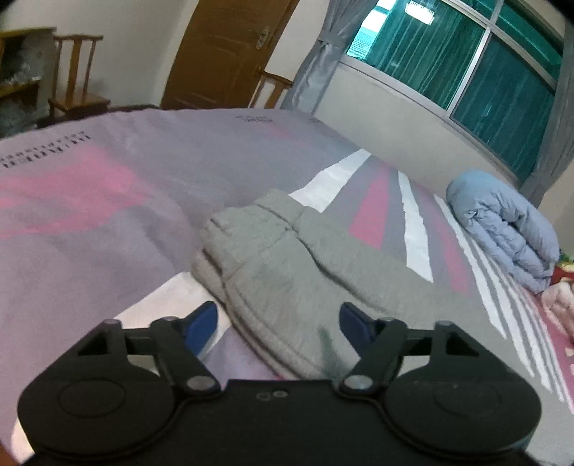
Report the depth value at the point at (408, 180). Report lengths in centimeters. It's about 103.0 centimeters away.
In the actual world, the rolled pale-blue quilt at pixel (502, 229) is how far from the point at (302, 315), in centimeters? Around 94.3 centimeters, point to point.
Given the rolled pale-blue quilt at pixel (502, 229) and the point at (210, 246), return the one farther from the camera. Looks like the rolled pale-blue quilt at pixel (502, 229).
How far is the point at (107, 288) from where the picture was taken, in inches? Depth: 5.8 inches.
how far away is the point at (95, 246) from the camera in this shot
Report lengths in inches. 6.5 inches or so.
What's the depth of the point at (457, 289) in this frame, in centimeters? 37.0 centimeters.
